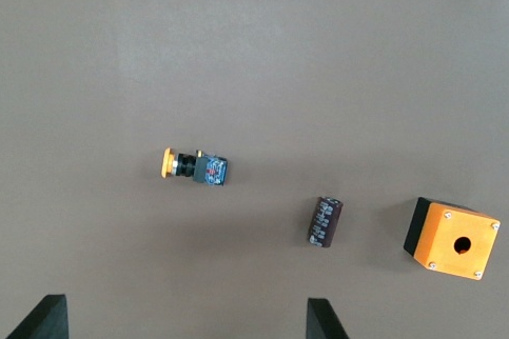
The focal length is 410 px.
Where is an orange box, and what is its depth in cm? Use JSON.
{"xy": [450, 239], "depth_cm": 48.6}
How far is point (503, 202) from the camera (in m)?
0.542
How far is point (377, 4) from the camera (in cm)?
50.4
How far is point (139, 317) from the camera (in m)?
0.573
